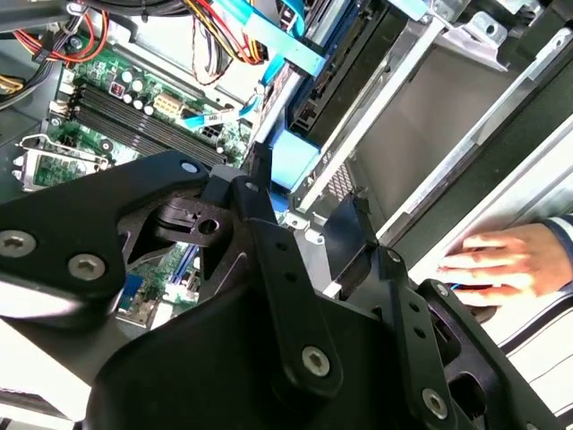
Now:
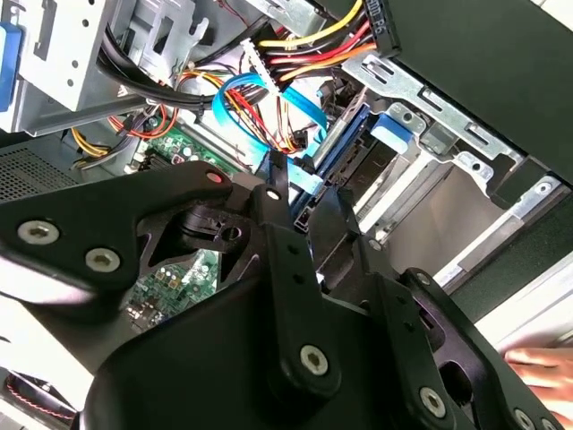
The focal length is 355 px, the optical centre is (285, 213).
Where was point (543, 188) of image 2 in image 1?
[558, 42]
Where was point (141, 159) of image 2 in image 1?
[70, 90]
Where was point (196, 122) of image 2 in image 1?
[131, 41]
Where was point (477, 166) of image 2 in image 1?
[491, 28]
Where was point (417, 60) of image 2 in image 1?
out of view
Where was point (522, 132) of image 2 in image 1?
out of view
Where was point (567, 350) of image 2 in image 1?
[513, 232]
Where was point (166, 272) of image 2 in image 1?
hidden
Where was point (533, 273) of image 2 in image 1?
[543, 135]
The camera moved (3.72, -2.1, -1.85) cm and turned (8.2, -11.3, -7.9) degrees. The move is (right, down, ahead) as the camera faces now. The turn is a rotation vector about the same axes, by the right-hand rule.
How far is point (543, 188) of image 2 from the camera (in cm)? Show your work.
Same point in image 1: (558, 42)
Lens distortion: small
Corrected for the turn = (558, 42) rotated by (-8.2, 11.3, 7.9) degrees = (692, 122)
Parallax in x = 692 - 543 = 149 px
Pixels from centre = 692 - 285 = 407 px
Depth = (focal length · move right - pixels from centre · move ahead) / parallax = (355 · 3.72 - 407 · (-1.85)) / 149 = (1320.6 - (-752.95)) / 149 = 2073.55 / 149 = 13.9 cm
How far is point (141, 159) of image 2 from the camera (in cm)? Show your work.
Same point in image 1: (70, 90)
Lens distortion: small
Corrected for the turn = (70, 90) rotated by (-8.2, 11.3, 7.9) degrees = (175, 132)
Parallax in x = 175 - 141 = 34 px
Pixels from centre = 175 - 285 = -110 px
Depth = (focal length · move right - pixels from centre · move ahead) / parallax = (355 · 3.72 - (-110) · (-1.85)) / 34 = (1320.6 - 203.5) / 34 = 1117.1 / 34 = 32.9 cm
